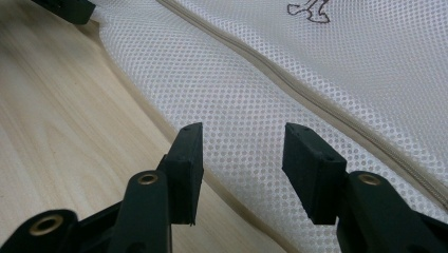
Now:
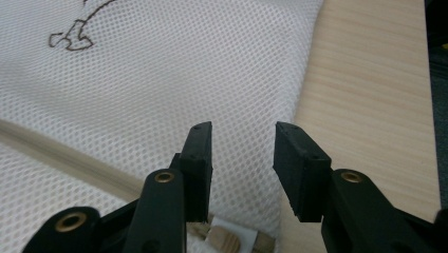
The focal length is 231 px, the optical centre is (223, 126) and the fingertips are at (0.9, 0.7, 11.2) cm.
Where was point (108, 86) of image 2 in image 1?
[346, 60]
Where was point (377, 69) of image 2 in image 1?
out of view
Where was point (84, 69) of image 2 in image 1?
[323, 39]
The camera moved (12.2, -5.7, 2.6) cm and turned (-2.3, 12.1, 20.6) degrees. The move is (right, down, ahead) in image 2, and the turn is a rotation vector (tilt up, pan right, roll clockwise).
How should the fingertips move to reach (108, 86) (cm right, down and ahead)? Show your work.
Same point in image 1: (346, 60)
Lens distortion: small
Without the rotation = (346, 60) rotated by (2.3, -12.1, -20.6) degrees = (261, 26)
Shift in x = 261 - 108 = 153 px
Pixels from centre = 261 - 223 = 38 px
Depth = (focal length * move right - pixels from centre * move ahead) / shift = (231 * 12.2 - 38 * 2.6) / 153 = (2818.2 - 98.8) / 153 = 2719.4 / 153 = 17.8 cm
Right of the camera = (x - centre x) * depth / focal length = (108 - 223) * 17.8 / 231 = -8.9 cm
Down from the camera = (y - centre y) * depth / focal length = (86 - 126) * 17.8 / 231 = -3.1 cm
From the fingertips = (right, down, depth) - fingertips = (-8.9, -3.1, 17.8) - (0.9, 0.7, 11.2) = (-9.8, -3.8, 6.6) cm
Between the fingers? no
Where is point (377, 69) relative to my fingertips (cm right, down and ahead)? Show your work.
Same point in image 1: out of view, so can't triangulate
Depth by eye ~ 19.3 cm
Right of the camera ~ 13.0 cm
Down from the camera ~ -4.9 cm
From the fingertips = (right, down, depth) - fingertips = (13.0, -4.9, 19.3) - (0.9, 0.7, 11.2) = (12.1, -5.6, 8.1) cm
Between the fingers? no
